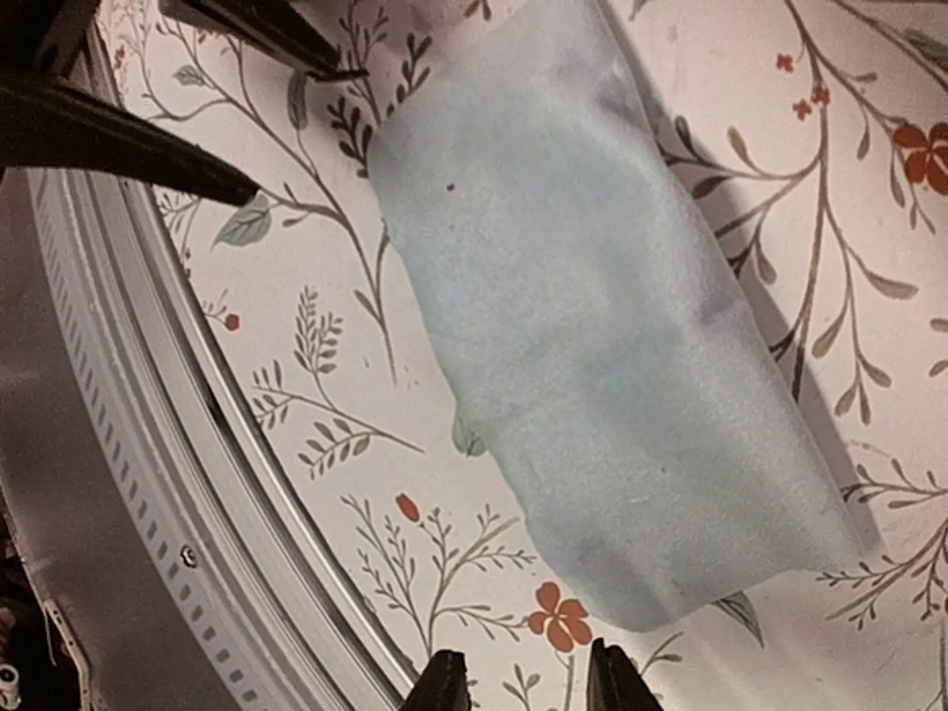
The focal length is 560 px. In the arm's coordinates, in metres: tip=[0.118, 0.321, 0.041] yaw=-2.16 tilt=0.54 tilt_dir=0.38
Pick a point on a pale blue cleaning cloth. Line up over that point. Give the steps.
Pale blue cleaning cloth: at (608, 366)
Going straight down, the gripper lands at: (590, 590)
Offset right in the picture ~ 0.003 m
Offset up in the picture ~ 0.053 m
Picture right, in the arm's axes = (cos(yaw), sin(yaw)) = (cos(-2.16), sin(-2.16)) = (-0.556, -0.831)
Picture up, in the arm's axes = (-sin(yaw), cos(yaw)) = (0.831, -0.556)
Move = offset right * picture right + offset up * picture up = 0.003 * (-0.556, -0.831) + 0.053 * (0.831, -0.556) = (0.042, -0.032) m
New position = tip + move = (0.118, 0.321) + (0.042, -0.032) = (0.160, 0.289) m
Distance to move = sqrt(0.042**2 + (-0.032)**2) = 0.053 m
Lined up to begin with (within 0.02 m)? 0.053 >= 0.02, so no
